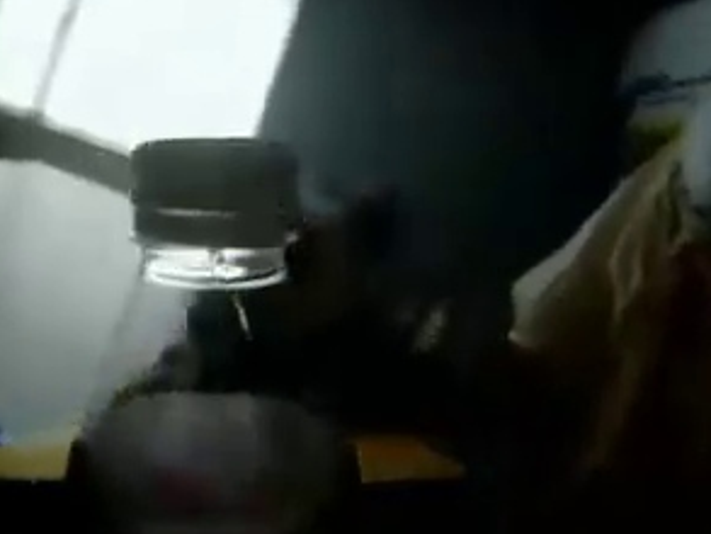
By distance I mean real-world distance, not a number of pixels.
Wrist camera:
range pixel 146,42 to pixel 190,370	2.52 metres.
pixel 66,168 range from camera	2.17 metres.
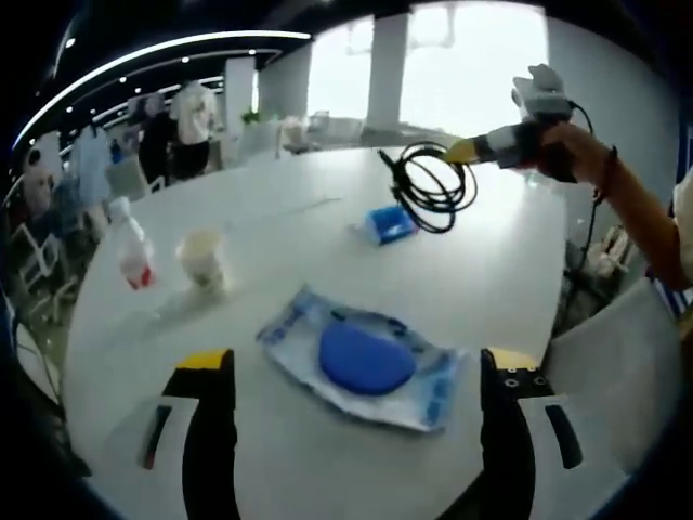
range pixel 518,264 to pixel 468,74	2.38 metres.
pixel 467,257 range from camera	0.41 metres.
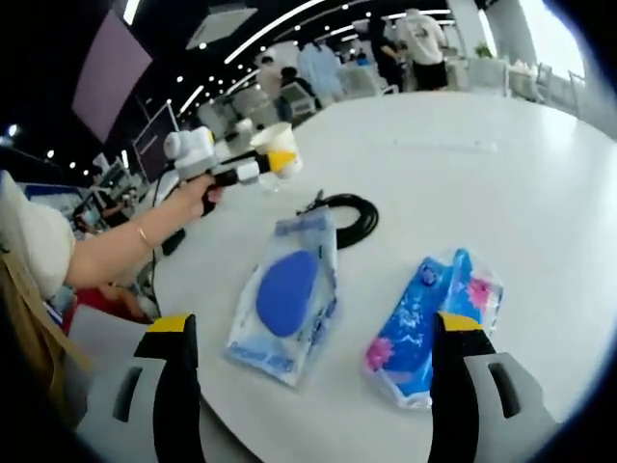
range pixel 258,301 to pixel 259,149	0.22 metres.
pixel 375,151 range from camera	0.41 metres.
